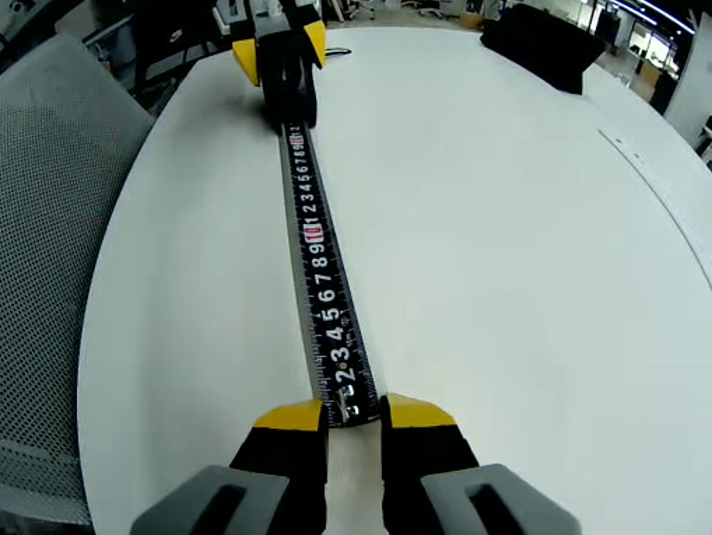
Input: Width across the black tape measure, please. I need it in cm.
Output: For the black tape measure, the width is 2.6 centimetres.
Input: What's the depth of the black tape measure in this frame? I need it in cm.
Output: The black tape measure lies at roughly 13.5 centimetres from the camera.
